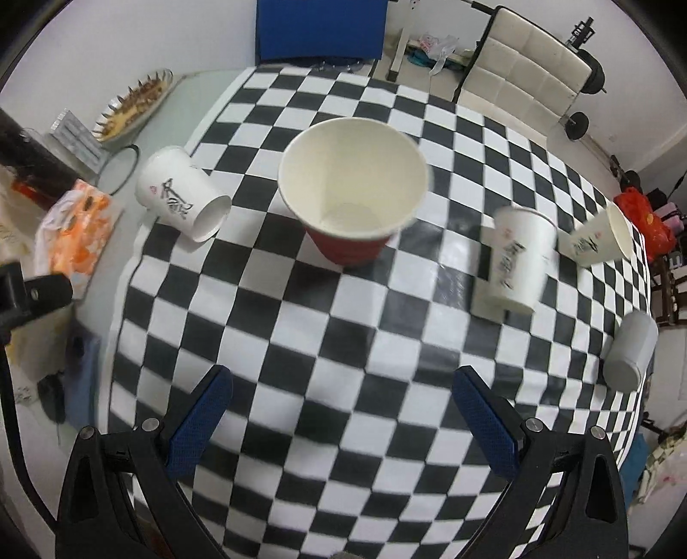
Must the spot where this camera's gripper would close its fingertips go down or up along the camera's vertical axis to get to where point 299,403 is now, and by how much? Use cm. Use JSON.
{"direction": "down", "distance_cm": 6.4}

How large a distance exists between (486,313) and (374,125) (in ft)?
0.677

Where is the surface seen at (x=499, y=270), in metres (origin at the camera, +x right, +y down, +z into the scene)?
(0.147, -0.021, 0.216)

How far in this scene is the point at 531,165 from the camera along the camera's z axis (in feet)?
0.938

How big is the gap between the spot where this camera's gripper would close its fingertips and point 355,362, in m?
0.106

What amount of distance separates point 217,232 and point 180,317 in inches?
3.76

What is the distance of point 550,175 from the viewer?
28.7 centimetres

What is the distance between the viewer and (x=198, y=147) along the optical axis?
267mm

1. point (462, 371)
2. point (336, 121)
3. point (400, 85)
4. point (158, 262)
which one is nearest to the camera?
point (462, 371)

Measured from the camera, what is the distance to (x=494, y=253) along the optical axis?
228 millimetres

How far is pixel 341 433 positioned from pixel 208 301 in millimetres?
178

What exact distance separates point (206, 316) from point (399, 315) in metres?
0.184

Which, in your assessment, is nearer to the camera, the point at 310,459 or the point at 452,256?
the point at 310,459

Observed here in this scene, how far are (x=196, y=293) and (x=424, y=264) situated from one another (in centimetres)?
22.7

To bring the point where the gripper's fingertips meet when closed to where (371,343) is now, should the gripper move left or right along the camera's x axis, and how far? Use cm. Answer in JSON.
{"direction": "right", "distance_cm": 2.6}

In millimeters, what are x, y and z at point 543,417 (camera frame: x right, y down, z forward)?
(247, 152, 226)

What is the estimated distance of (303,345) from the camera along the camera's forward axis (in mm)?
232

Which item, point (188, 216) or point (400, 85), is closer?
point (188, 216)

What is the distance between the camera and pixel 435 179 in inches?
10.58

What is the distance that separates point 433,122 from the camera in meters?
0.286

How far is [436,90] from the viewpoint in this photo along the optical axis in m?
1.222

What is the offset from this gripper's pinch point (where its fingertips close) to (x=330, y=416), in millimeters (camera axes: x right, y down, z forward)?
(-11, 75, 93)

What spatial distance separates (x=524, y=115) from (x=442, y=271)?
97.7cm

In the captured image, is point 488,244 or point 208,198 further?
point 488,244

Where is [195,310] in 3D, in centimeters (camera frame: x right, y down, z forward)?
(-14.4, 1.8, 23.2)

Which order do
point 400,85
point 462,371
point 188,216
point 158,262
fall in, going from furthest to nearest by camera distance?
point 400,85 > point 158,262 > point 188,216 > point 462,371

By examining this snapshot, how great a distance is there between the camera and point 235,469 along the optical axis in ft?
0.676
